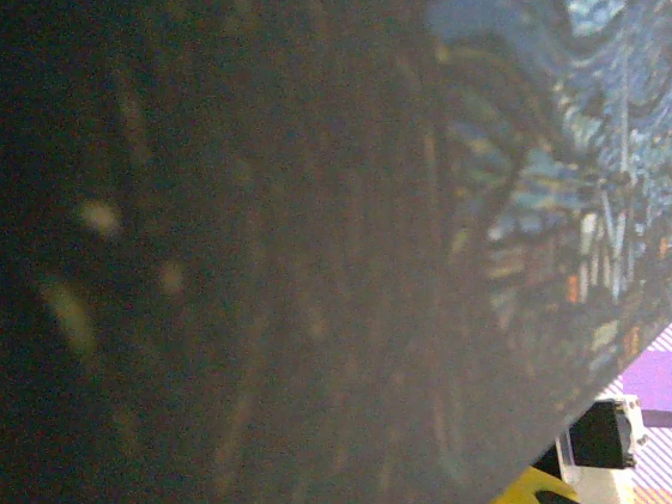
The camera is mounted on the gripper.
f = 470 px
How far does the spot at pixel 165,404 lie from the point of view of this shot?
3.3 cm
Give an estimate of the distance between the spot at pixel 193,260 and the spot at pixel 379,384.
2.1 cm
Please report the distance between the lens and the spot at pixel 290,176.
3.7 cm
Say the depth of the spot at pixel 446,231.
4.6 cm
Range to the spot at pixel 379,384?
4.3 cm
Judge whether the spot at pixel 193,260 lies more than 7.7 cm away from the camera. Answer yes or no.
no
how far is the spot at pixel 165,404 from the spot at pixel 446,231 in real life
3.0 cm
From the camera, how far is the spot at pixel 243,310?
3.6 cm
